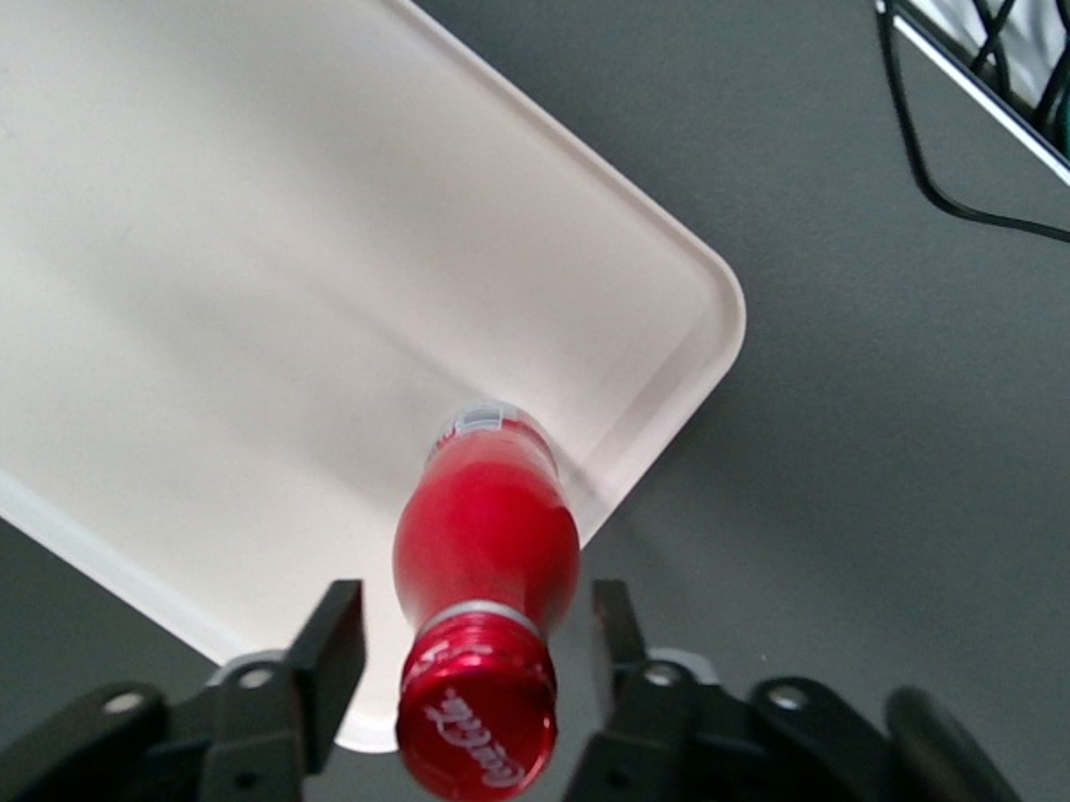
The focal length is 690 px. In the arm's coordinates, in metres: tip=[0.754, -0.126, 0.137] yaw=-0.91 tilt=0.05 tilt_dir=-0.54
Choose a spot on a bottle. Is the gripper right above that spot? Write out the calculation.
Bottle: at (486, 546)
Where the gripper would land: (468, 612)
Gap right in the image ≈ 0.004 m
Gap up in the image ≈ 0.013 m
Image right, in the arm's axes = (cos(yaw), sin(yaw)) = (cos(-0.91), sin(-0.91)) = (0.614, -0.790)
Image up, in the arm's axes = (-sin(yaw), cos(yaw)) = (0.790, 0.614)
Move = gap right × image right + gap up × image up = 0.004 × (0.614, -0.790) + 0.013 × (0.790, 0.614) = (0.013, 0.005) m
Target = tip + move = (0.754, -0.126) + (0.013, 0.005) = (0.767, -0.121) m
Distance to move = √(0.013² + 0.005²) = 0.014 m
Lined up (within 0.02 m)? 0.014 < 0.02, so yes
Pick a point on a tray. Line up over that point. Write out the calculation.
Tray: at (201, 254)
Where the gripper would land: (468, 612)
Gap right in the image ≈ -0.108 m
Gap up in the image ≈ 0.091 m
Image right, in the arm's axes = (cos(yaw), sin(yaw)) = (cos(-0.91), sin(-0.91)) = (0.614, -0.790)
Image up, in the arm's axes = (-sin(yaw), cos(yaw)) = (0.790, 0.614)
Move = gap right × image right + gap up × image up = -0.108 × (0.614, -0.790) + 0.091 × (0.790, 0.614) = (0.006, 0.141) m
Target = tip + move = (0.754, -0.126) + (0.006, 0.141) = (0.760, 0.015) m
Distance to move = √(0.006² + 0.141²) = 0.141 m
Lined up before the move (within 0.02 m)? 0.141 ≥ 0.02, so no
